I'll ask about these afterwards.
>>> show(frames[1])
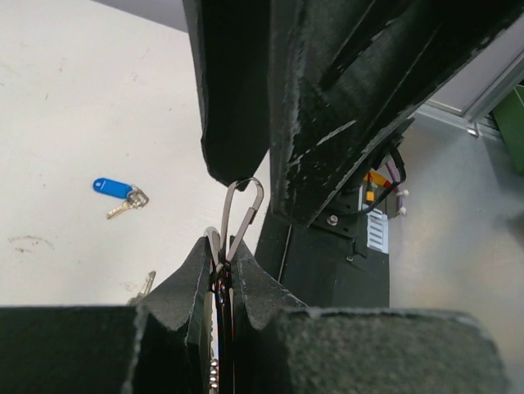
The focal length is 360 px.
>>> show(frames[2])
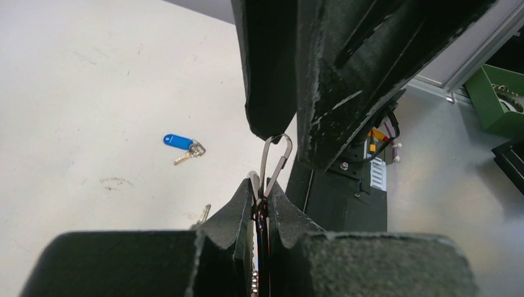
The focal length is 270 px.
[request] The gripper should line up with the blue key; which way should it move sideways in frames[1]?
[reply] left
